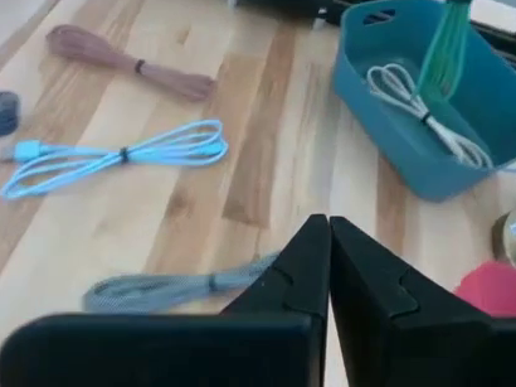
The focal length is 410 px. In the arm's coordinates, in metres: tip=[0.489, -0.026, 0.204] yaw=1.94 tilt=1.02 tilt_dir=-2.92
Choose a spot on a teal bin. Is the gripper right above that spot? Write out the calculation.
Teal bin: pixel (495, 111)
Where the gripper would land: (231, 373)
Offset right in the picture ≈ 0.243 m
Offset up in the picture ≈ 0.243 m
Picture right, in the arm's axes = (cos(yaw), sin(yaw)) = (cos(1.94), sin(1.94)) = (-0.361, 0.933)
Picture up, in the arm's axes = (-sin(yaw), cos(yaw)) = (-0.933, -0.361)
Move = offset right × picture right + offset up × picture up = 0.243 × (-0.361, 0.933) + 0.243 × (-0.933, -0.361) = (-0.314, 0.139) m
Goal = tip + move = (0.489, -0.026) + (-0.314, 0.139) = (0.175, 0.113) m
Distance to move = √((-0.314)² + 0.139²) = 0.343 m
Lined up (within 0.02 m)? 0.343 ≥ 0.02, so no
